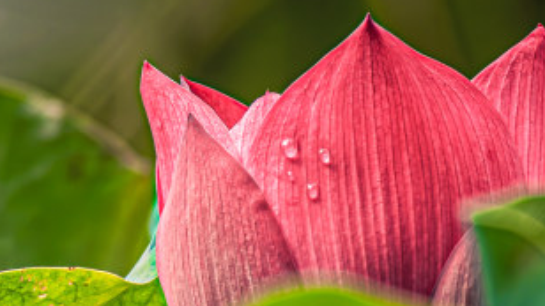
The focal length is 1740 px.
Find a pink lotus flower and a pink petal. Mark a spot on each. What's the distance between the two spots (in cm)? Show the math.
Pink lotus flower: pixel (358, 172), depth ~ 47.1 cm
Pink petal: pixel (381, 160), depth ~ 47.0 cm
Difference across the image ~ 0.7 cm
Depth difference = 47.1 - 47.0 = 0.1 cm
Total distance = sqrt(difference across the image**2 + depth difference**2) = sqrt(0.7**2 + 0.1**2) = 0.7 cm
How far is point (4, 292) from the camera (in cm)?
54.1
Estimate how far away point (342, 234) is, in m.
0.47
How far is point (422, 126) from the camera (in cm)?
46.8
